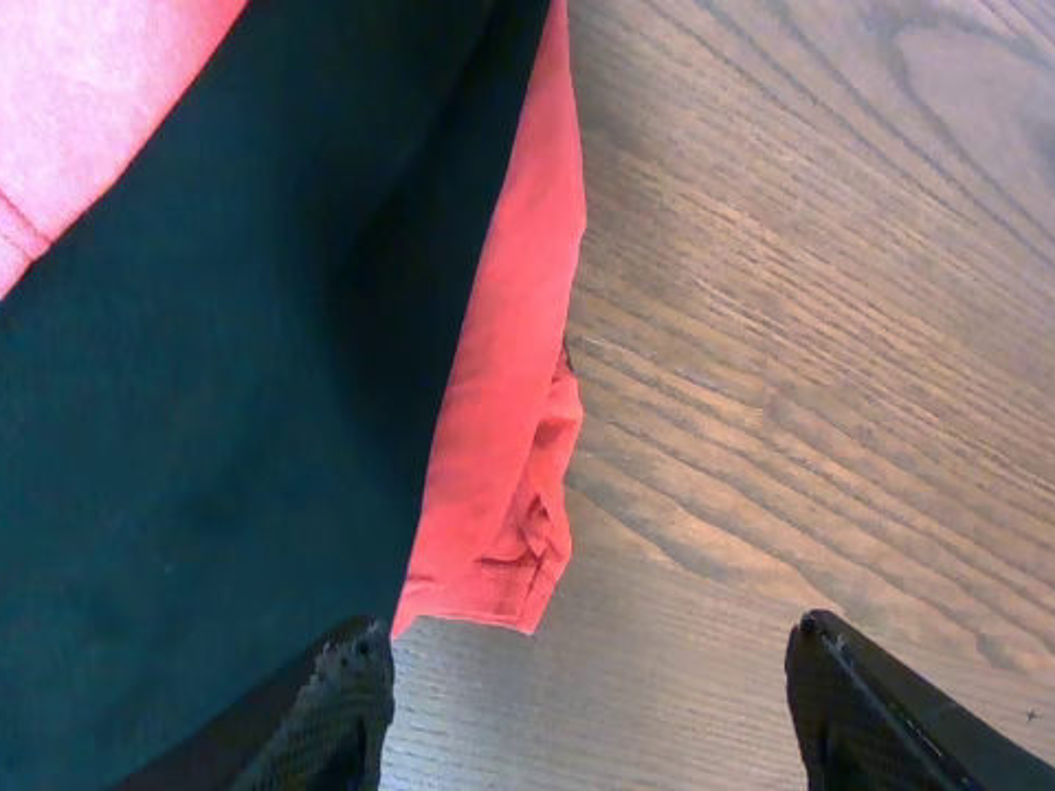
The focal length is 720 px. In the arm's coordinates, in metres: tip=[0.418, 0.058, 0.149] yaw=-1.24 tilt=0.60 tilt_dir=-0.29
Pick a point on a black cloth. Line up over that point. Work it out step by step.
Black cloth: pixel (159, 420)
Spot straight below the gripper: (423, 511)
Error right in the picture ≈ -0.073 m
Error up in the picture ≈ 0.028 m
Picture right, in the arm's axes = (cos(yaw), sin(yaw)) = (cos(-1.24), sin(-1.24)) = (0.325, -0.946)
Picture up, in the arm's axes = (-sin(yaw), cos(yaw)) = (0.946, 0.325)
Move = error right * picture right + error up * picture up = -0.073 * (0.325, -0.946) + 0.028 * (0.946, 0.325) = (0.003, 0.078) m
Target = tip + move = (0.418, 0.058) + (0.003, 0.078) = (0.421, 0.136) m
Length of the move = sqrt(0.003^2 + 0.078^2) = 0.078 m
Lined up before the move (within 0.02 m)? 0.078 >= 0.02, so no
